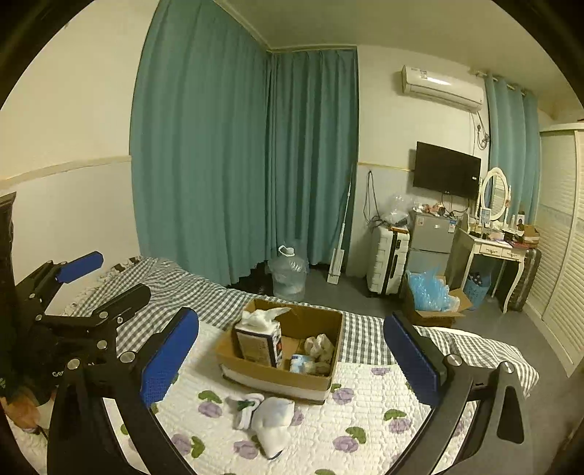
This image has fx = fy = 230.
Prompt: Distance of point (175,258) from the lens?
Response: About 121 centimetres from the camera.

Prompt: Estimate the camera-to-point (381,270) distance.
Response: Roughly 176 centimetres.

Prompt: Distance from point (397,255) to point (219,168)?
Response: Roughly 151 centimetres.

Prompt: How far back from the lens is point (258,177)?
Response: Close to 206 centimetres.

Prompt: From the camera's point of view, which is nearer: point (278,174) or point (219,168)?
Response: That would be point (219,168).

